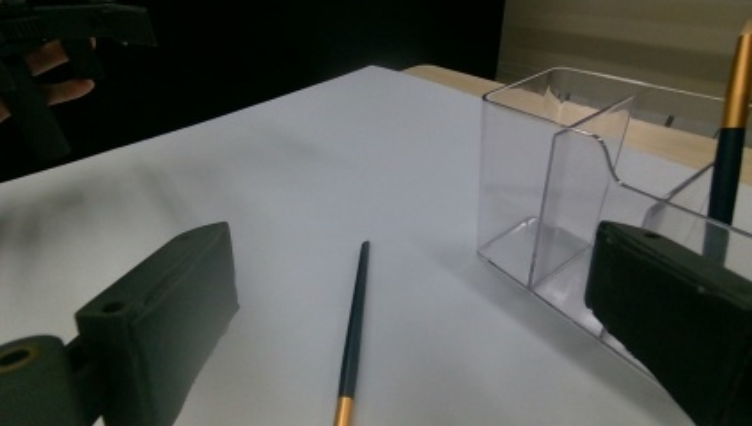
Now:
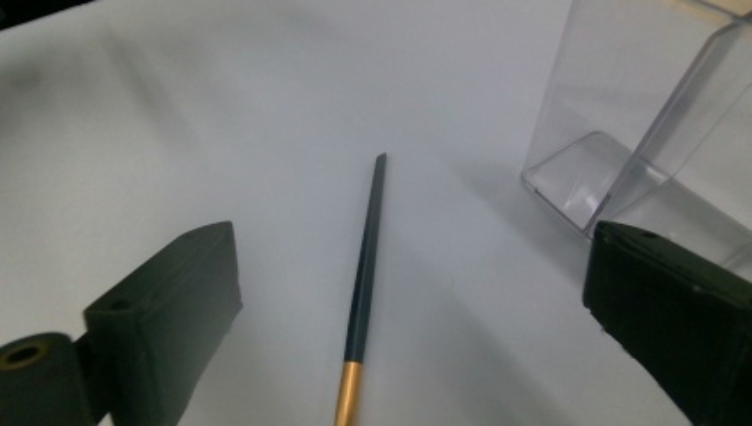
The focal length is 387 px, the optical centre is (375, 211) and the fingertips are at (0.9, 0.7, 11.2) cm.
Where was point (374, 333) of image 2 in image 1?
[363, 377]
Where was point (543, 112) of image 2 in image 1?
[483, 200]
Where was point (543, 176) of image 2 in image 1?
[494, 250]
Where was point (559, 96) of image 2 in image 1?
[492, 192]
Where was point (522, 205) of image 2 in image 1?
[479, 272]
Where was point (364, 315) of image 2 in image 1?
[354, 357]
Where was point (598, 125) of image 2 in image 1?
[531, 211]
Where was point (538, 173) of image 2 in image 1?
[490, 248]
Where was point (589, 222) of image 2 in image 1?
[529, 280]
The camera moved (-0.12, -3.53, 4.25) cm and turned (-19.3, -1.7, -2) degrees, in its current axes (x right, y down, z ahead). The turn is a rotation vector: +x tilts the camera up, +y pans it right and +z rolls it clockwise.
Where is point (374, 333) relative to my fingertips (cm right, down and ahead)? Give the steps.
Match in image 1: (363, 377)
Lens distortion: small
Corrected for the turn = (363, 377) rotated by (19.3, 1.7, 2) degrees = (372, 237)
Disparity in y = 237 - 333 = -96 px
Pixels from centre = 237 - 211 = 26 px
Depth = (focal length × move down - pixels from centre × move ahead) / disparity = (387 × (-3.53) - 26 × 4.25) / (-96) = (-1366.11 - 110.5) / (-96) = -1476.61 / (-96) = 15.4 cm
Right of the camera = (x - centre x) × depth / focal length = (374 - 375) × 15.4 / 387 = 0.0 cm
Down from the camera = (y - centre y) × depth / focal length = (333 - 211) × 15.4 / 387 = 4.9 cm
From the fingertips = (right, down, depth) - fingertips = (0.0, 4.9, 15.4) - (0.9, 0.7, 11.2) = (-0.9, 4.2, 4.2) cm
Is that point where the fingertips would close? no
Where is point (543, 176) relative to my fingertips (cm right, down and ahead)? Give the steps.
Match in image 1: (494, 250)
Lens distortion: small
Corrected for the turn = (494, 250) rotated by (19.3, 1.7, 2) degrees = (510, 122)
Disparity in y = 122 - 176 = -54 px
Pixels from centre = 122 - 211 = -89 px
Depth = (focal length × move down - pixels from centre × move ahead) / disparity = (387 × (-3.53) - (-89) × 4.25) / (-54) = (-1366.11 - (-378.25)) / (-54) = -987.86 / (-54) = 18.3 cm
Right of the camera = (x - centre x) × depth / focal length = (543 - 375) × 18.3 / 387 = 7.9 cm
Down from the camera = (y - centre y) × depth / focal length = (176 - 211) × 18.3 / 387 = -1.7 cm
From the fingertips = (right, down, depth) - fingertips = (7.9, -1.7, 18.3) - (0.9, 0.7, 11.2) = (7.0, -2.4, 7.1) cm
Is that point where the fingertips would close? no
